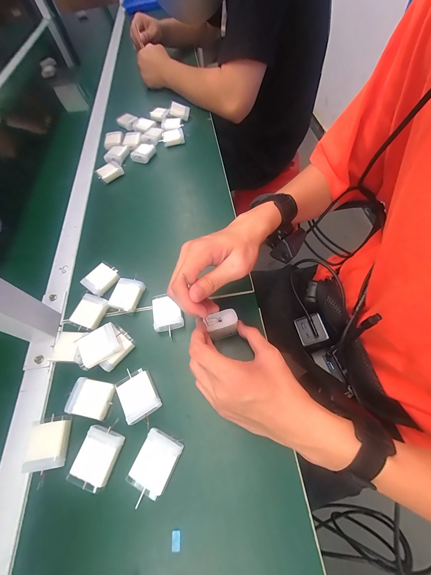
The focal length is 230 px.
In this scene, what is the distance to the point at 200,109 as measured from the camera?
60.8cm

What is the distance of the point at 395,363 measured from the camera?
297mm

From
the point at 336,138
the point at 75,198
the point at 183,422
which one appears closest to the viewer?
the point at 183,422

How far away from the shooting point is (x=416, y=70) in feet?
0.71

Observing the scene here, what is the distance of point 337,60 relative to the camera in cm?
133.3

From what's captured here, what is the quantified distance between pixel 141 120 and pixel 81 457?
27.40 inches

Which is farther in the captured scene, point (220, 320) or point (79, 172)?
point (79, 172)

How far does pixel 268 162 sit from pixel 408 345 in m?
0.76

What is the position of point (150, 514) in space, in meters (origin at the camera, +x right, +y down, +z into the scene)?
(-0.066, 0.231, 0.233)

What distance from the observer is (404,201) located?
235 mm

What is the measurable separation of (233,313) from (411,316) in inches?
7.52

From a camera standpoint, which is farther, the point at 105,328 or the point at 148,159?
the point at 148,159

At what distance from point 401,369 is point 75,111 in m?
2.42

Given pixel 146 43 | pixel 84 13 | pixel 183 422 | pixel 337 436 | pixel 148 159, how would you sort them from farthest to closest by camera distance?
pixel 84 13
pixel 146 43
pixel 148 159
pixel 183 422
pixel 337 436

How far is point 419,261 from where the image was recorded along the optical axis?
0.23m

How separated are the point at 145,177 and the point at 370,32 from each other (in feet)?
5.56

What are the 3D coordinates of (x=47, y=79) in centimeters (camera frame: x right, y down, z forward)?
(-64.3, -79.5, 87.7)

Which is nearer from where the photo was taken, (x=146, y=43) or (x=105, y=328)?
(x=105, y=328)

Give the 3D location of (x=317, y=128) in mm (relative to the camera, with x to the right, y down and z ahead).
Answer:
(705, -1098, 1587)

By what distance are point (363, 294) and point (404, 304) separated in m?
0.10

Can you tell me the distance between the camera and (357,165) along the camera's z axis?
32.7 cm

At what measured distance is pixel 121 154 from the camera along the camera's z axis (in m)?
0.53

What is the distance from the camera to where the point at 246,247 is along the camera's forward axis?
0.26 metres
